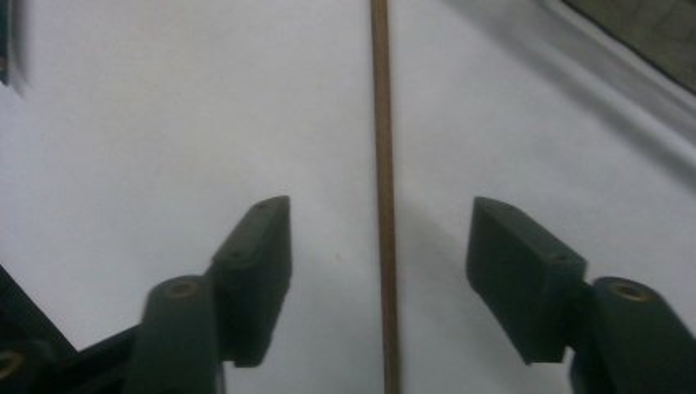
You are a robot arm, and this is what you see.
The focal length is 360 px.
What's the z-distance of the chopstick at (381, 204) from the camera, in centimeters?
about 14.4 centimeters

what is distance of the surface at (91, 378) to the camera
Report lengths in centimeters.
about 6.1 centimeters

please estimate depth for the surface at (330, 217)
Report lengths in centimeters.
about 14.6 centimeters

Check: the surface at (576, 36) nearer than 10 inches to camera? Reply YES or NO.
YES

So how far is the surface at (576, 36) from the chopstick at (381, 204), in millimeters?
about 100 millimeters

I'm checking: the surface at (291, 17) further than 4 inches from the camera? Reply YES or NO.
YES

